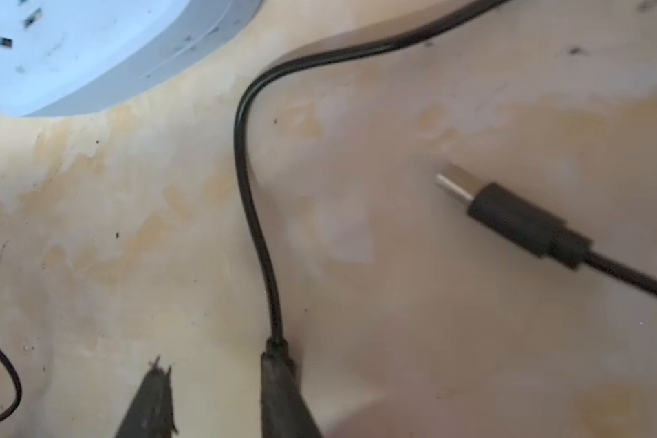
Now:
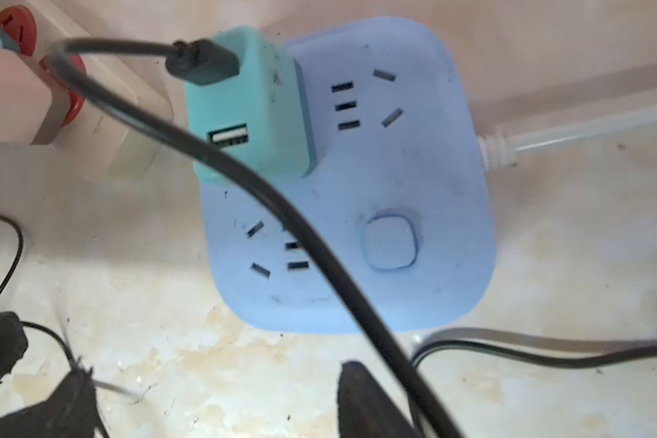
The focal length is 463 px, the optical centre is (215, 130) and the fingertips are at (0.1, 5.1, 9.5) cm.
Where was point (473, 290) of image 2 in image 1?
out of view
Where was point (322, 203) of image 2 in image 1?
out of view
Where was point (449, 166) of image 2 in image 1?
out of view
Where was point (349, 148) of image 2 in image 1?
out of view
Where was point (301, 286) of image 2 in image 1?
[37, 40]
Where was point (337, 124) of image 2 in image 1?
out of view
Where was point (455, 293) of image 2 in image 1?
out of view
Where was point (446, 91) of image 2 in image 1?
out of view
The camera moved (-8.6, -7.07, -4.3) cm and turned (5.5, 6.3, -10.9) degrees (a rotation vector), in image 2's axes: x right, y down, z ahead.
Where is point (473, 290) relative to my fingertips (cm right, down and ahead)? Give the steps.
In image 1: out of view, so can't triangulate
Depth ≈ 13.9 cm
Right of the camera ≈ 7.8 cm
Down from the camera ≈ 4.5 cm
Offset = (right, down, depth) − fingertips = (7.8, 4.5, 13.9) − (0.1, 5.1, 9.5) = (7.7, -0.6, 4.4) cm
Between the fingers? no
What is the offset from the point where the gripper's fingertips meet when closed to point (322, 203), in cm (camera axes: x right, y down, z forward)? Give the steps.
In image 1: out of view, so can't triangulate
Depth ≈ 16.1 cm
Right of the camera = (x − centre x) × depth / focal length = (322 − 215) × 16.1 / 463 = 3.7 cm
Down from the camera = (y − centre y) × depth / focal length = (203 − 130) × 16.1 / 463 = 2.5 cm
Offset = (right, down, depth) − fingertips = (3.7, 2.5, 16.1) − (0.1, 5.1, 9.5) = (3.6, -2.6, 6.6) cm
Between the fingers? no
